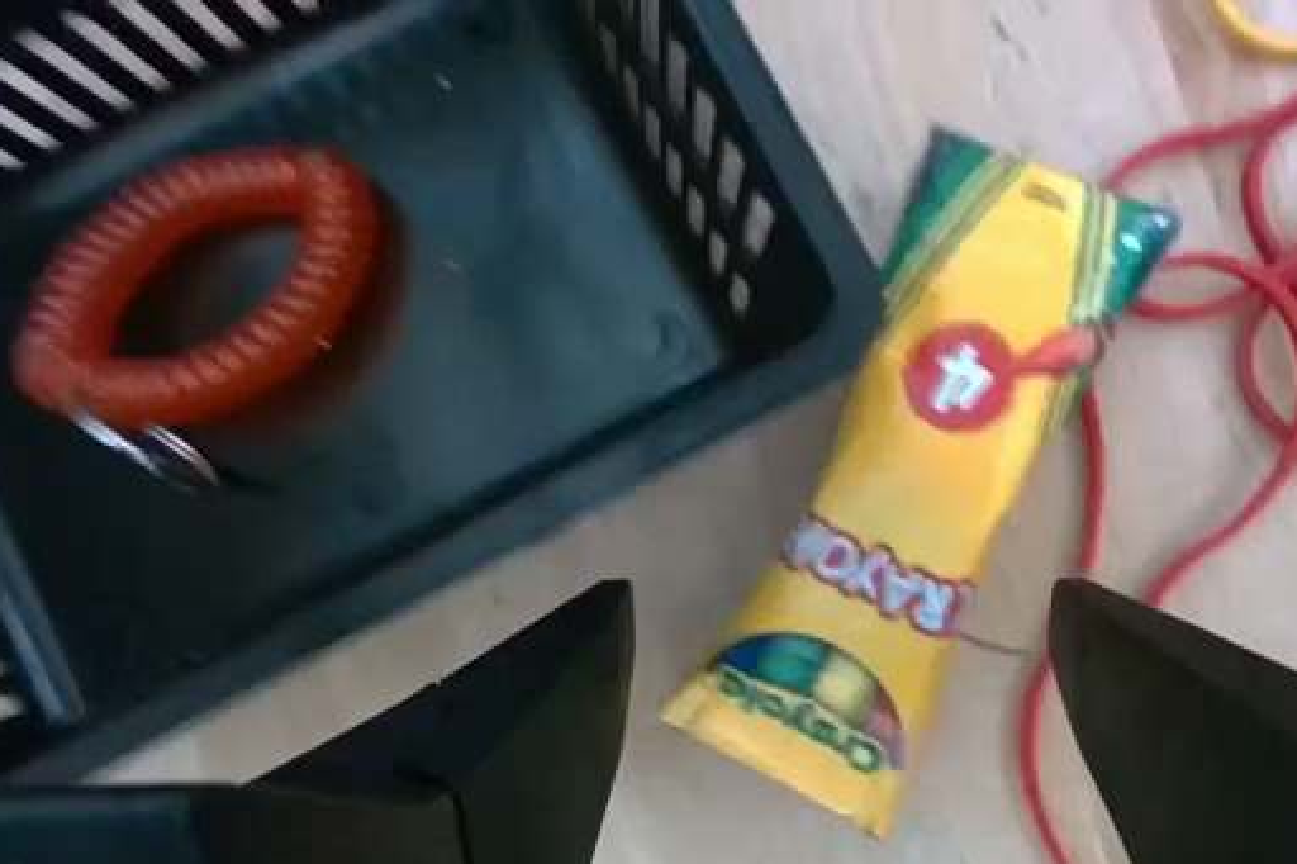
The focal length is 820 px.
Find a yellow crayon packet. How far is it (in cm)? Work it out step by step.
Pixel: (923, 482)
Opposite edges: (772, 776), (1061, 172)
Span in the image = √((1061 − 772)² + (776 − 172)²) = 670 px
True span ≈ 9.2 cm
Distance from the camera = focal length × true span ÷ span in the image = 820 × 9.2 ÷ 670 = 11.3 cm
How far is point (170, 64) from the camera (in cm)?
12.9
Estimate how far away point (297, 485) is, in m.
0.136
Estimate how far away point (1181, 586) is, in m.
0.129
